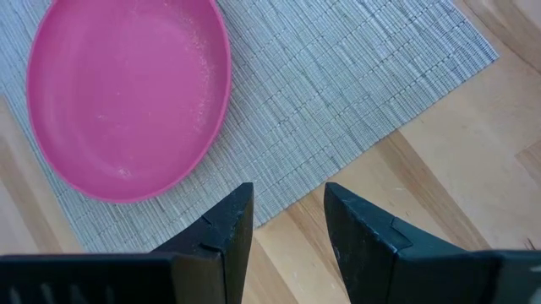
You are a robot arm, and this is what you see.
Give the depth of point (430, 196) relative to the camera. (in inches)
7.1
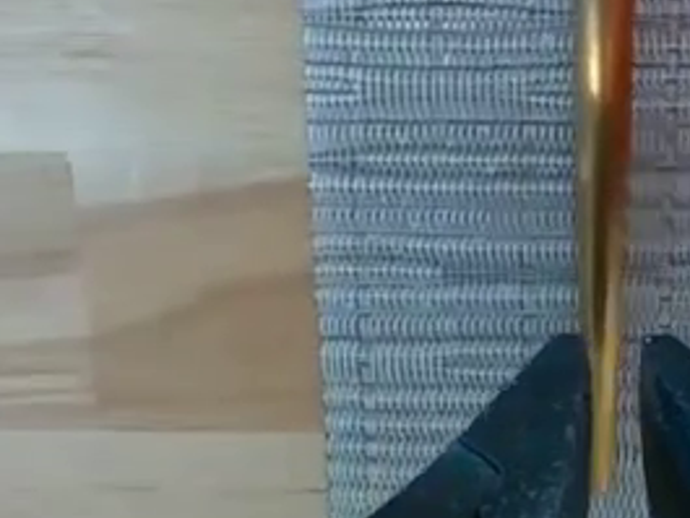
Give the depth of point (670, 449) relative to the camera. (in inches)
3.2
